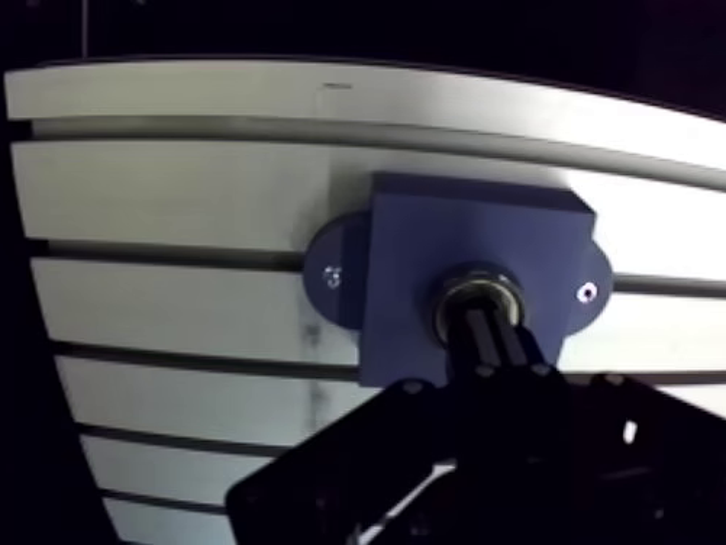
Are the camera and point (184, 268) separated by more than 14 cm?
Yep
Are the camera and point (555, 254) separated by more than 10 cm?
Yep
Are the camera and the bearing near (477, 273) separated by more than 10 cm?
Yep
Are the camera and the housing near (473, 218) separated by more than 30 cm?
Nope
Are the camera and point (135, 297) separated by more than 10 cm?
Yep
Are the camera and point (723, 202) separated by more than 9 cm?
Yep
